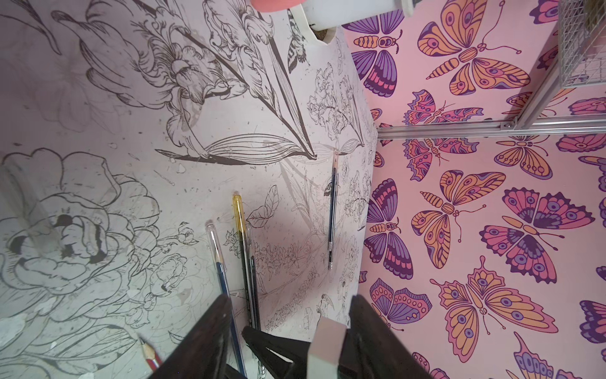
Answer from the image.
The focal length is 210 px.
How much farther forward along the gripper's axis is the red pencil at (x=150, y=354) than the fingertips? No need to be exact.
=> 0.03 metres.
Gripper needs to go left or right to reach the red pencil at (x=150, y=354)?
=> Left.
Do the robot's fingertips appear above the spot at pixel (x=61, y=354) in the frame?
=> Yes.
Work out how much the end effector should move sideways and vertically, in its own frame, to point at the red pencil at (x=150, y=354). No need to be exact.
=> Left: 0.11 metres, down: 0.10 metres.
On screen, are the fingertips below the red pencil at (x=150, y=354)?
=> No.
